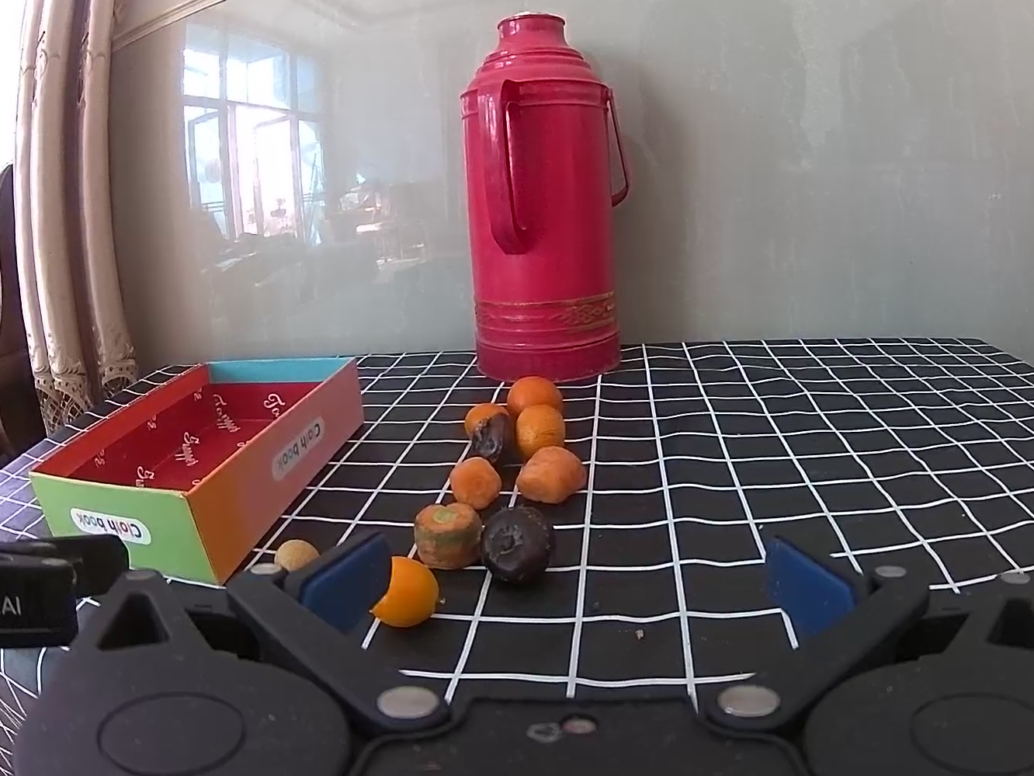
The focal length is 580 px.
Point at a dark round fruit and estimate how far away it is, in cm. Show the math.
Pixel: (518, 540)
Endpoints: (517, 506), (517, 584)
Size in the image = 584 - 506 = 78 px
True size ≈ 3.8 cm
Depth = focal length * true size / size in the image = 580 * 3.8 / 78 = 28.3 cm
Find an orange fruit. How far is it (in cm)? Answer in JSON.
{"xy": [411, 596], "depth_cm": 22.9}
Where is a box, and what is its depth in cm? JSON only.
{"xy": [221, 495], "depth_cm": 26.3}
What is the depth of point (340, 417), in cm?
41.9
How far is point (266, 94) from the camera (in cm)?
59.6
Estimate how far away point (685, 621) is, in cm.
23.5
